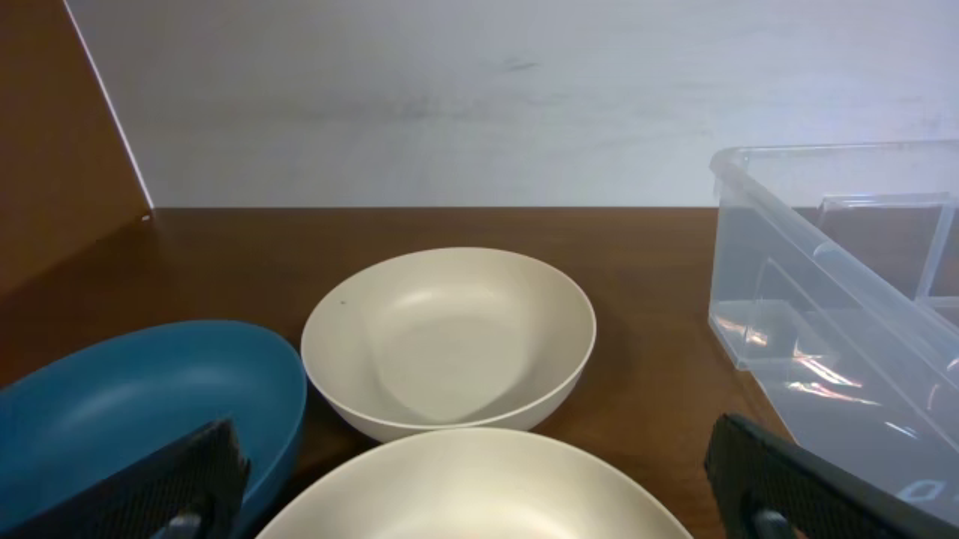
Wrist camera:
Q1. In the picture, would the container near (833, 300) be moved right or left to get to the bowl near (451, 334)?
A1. left

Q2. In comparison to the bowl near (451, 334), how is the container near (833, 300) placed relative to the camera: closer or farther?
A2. closer

